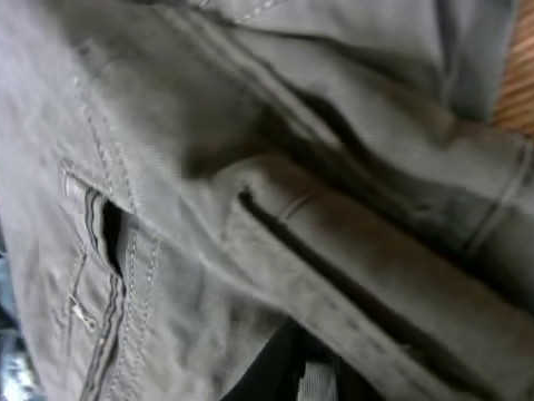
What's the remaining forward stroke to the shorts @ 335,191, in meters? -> 0.015 m along the approach axis.
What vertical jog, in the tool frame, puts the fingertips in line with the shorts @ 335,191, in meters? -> It's 0.034 m up in the gripper's frame.
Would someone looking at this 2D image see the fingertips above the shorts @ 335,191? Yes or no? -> No.
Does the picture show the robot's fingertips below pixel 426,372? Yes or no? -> No.
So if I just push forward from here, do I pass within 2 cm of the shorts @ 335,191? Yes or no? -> no
